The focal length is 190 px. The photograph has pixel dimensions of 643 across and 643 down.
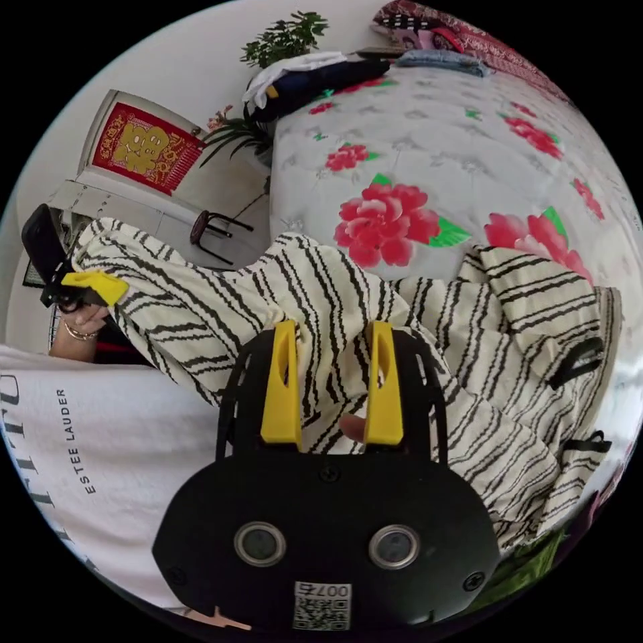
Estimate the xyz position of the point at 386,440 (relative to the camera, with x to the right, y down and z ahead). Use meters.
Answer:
(0.023, 0.039, 0.057)

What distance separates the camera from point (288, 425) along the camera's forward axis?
0.063 m

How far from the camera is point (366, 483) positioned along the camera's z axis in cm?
4.1

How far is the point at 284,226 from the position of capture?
1.158ft

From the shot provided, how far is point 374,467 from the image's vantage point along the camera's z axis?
0.044 metres

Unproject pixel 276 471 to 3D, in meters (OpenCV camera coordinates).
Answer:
(-0.012, 0.041, 0.044)

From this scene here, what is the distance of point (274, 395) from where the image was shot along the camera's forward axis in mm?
73

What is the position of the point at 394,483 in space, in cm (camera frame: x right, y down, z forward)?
(2.1, 4.3, 4.0)

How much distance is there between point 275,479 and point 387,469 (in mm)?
32

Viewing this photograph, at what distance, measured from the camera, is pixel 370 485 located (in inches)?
1.58

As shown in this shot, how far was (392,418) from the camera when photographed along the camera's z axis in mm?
63

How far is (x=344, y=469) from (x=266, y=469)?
0.022 metres

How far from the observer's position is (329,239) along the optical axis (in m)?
0.272

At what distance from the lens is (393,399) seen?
69 millimetres

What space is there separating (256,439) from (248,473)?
16mm
